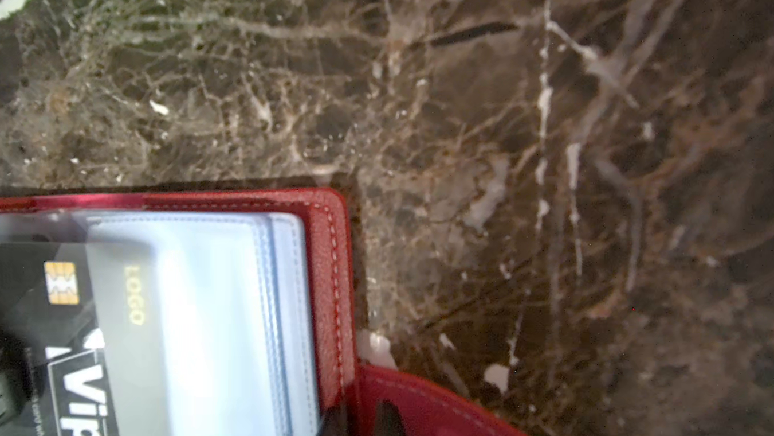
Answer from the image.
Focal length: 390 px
Prompt: If a tool sits on the left side of the black VIP card at (78, 383) in the camera's view and pushes it sideways, will the black VIP card at (78, 383) move away from the gripper?
Response: No.

Prompt: If the next step is grabbing the black VIP card at (78, 383), which way, right or left in the camera image, should the gripper head?
Response: Left.

